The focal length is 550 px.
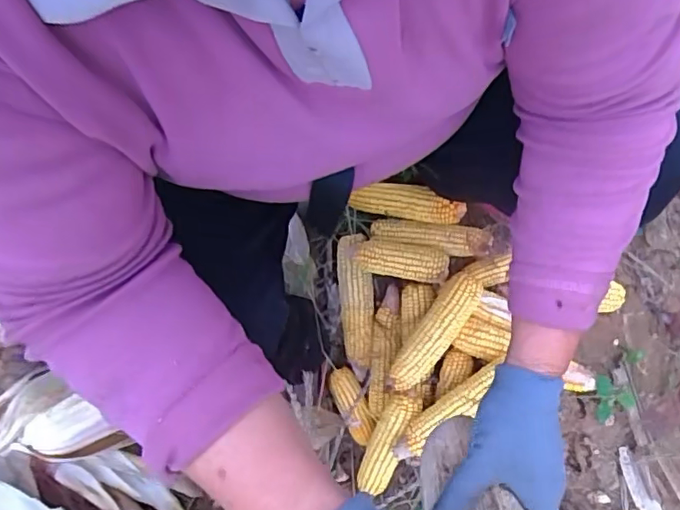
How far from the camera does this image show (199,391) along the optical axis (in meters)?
0.330

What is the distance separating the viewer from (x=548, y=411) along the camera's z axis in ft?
1.199

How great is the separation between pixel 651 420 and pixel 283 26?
701 mm

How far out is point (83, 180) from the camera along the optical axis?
0.301 meters

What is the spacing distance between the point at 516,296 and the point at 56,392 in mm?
495

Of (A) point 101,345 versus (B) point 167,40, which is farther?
(A) point 101,345

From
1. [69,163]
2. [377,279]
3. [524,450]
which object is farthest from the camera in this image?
[377,279]

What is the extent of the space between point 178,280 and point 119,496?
41.3 cm

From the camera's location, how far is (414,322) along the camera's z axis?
2.542 ft

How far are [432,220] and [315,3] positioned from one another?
1.870 ft

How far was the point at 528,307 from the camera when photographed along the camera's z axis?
381mm

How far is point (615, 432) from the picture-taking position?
708 mm

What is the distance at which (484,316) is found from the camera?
74.3 cm

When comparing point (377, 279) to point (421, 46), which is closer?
point (421, 46)

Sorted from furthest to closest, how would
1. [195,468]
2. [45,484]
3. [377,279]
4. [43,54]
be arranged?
[377,279] > [45,484] > [195,468] > [43,54]

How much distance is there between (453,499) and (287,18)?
306 mm

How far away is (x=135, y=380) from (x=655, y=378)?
69.0cm

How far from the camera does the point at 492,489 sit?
1.175 ft

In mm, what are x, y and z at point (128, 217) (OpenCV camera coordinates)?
(-119, -21, 332)

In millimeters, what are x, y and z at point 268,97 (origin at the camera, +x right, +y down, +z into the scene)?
(-37, -86, 307)

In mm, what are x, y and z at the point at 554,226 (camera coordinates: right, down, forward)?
(147, -20, 361)

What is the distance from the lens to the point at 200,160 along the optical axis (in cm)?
35.7

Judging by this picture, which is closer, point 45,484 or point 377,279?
point 45,484
